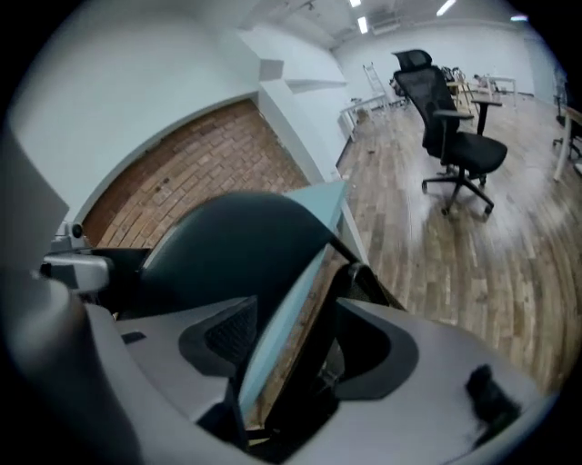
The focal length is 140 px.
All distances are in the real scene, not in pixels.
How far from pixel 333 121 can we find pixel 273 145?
6.620 ft

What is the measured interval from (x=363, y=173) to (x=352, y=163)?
494 mm

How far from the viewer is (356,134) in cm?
293.9

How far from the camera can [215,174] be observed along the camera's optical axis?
2.808 feet

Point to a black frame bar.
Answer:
(307,371)

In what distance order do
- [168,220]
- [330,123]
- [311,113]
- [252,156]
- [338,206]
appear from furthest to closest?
[330,123], [311,113], [252,156], [168,220], [338,206]

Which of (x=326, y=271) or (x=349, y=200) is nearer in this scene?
(x=326, y=271)

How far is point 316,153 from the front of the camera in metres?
1.410

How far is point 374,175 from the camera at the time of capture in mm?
1523

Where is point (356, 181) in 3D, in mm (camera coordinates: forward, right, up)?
(1650, 819, 663)

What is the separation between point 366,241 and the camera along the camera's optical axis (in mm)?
1045

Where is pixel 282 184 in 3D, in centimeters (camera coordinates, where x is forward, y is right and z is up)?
(131.9, -11.7, 46.6)

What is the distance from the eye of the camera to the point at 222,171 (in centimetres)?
88.7

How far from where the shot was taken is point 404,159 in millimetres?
1389

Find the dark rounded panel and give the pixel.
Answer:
(233, 240)

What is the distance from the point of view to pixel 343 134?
2.584 meters

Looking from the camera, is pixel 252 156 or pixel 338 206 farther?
pixel 252 156

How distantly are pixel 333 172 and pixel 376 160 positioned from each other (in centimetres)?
84.7

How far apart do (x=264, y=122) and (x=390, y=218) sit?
148.8cm
